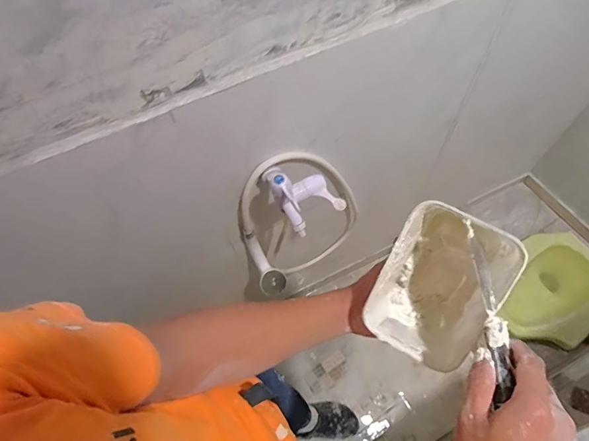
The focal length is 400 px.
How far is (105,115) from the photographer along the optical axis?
0.517 m

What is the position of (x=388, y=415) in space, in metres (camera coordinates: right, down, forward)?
(0.315, 0.655, 1.325)

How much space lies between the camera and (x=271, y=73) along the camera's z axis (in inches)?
22.84

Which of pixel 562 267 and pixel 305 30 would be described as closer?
pixel 305 30

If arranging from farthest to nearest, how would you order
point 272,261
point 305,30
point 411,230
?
point 272,261, point 305,30, point 411,230

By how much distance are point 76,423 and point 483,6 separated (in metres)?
0.802

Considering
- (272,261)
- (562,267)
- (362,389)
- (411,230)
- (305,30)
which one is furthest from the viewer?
(562,267)

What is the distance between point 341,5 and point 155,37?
258mm

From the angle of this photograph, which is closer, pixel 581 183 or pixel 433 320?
pixel 433 320

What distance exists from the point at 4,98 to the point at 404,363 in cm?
132.0

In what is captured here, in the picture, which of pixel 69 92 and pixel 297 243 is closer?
pixel 69 92

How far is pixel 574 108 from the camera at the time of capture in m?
1.283

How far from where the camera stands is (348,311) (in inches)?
19.91

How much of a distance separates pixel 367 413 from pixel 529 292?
723 millimetres

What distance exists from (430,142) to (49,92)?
0.868 meters

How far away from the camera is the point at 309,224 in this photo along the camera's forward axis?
1.047 m

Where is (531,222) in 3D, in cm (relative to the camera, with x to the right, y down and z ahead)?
(93.3, 0.9, 155.4)

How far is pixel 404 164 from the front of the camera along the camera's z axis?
1.084 m

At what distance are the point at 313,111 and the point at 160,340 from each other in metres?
0.451

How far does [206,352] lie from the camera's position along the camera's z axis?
1.428 feet

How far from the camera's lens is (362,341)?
140.7 centimetres

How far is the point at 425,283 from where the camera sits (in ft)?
1.621

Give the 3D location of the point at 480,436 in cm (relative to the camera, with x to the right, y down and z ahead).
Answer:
(14.9, 17.3, 31.5)
